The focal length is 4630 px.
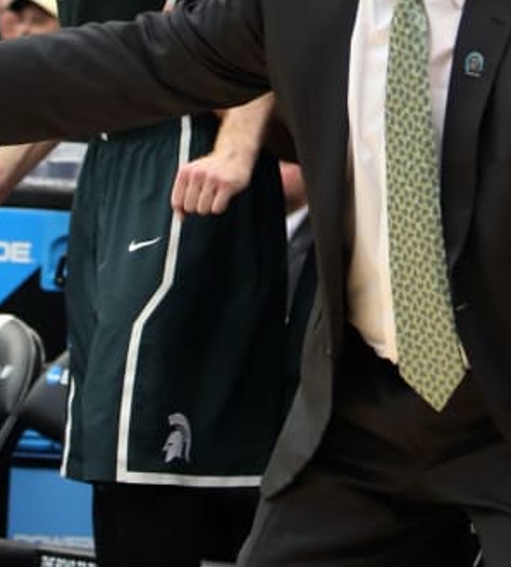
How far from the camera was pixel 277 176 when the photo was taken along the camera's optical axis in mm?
9647

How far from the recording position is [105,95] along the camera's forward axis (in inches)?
287

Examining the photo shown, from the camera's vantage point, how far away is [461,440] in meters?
6.98

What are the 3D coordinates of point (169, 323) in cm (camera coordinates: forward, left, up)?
(921, 17, -8)

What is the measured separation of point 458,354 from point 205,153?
2595 millimetres

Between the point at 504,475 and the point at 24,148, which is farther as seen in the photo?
the point at 24,148

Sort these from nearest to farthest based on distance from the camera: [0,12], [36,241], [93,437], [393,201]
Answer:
[393,201] < [93,437] < [36,241] < [0,12]

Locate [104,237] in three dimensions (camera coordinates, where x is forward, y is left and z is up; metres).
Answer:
(9.45, 0.31, 0.09)

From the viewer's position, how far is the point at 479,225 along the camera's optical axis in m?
6.71

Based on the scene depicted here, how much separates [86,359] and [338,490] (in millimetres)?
2416

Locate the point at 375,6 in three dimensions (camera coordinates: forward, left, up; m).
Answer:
(6.99, -0.18, 0.42)

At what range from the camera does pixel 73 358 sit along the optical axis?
9.63m

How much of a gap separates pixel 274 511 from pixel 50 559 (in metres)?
3.79

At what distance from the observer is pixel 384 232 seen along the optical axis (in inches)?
272

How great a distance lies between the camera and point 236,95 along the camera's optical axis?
7426 millimetres

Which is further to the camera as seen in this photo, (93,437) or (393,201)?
(93,437)

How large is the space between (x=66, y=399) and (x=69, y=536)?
2.47ft

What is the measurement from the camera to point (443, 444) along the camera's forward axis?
6982mm

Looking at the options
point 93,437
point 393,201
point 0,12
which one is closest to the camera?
point 393,201

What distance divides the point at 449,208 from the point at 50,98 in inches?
32.7

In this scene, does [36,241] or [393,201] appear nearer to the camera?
[393,201]

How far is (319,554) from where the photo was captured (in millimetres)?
7030

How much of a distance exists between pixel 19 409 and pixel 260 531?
15.0 ft
